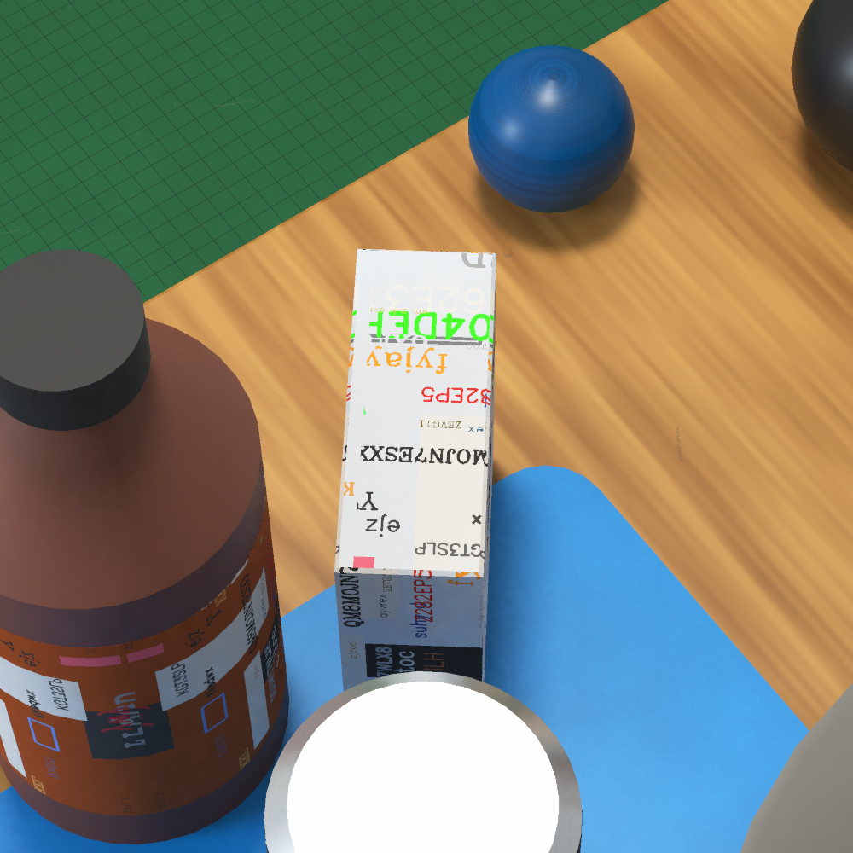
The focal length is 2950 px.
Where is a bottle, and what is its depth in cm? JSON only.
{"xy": [129, 564], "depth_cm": 53.7}
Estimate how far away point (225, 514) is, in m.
0.546
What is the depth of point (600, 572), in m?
0.663
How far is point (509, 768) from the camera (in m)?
0.491
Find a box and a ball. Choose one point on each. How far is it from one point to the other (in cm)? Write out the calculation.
Box: pixel (417, 466), depth ≈ 58.2 cm
Ball: pixel (551, 129), depth ≈ 68.5 cm
Offset in the image plane ≈ 8.3 cm
Depth offset = 68.5 − 58.2 = 10.3 cm
Total distance = √(offset in the image plane² + depth offset²) = √(8.3² + 10.3²) = 13.2 cm
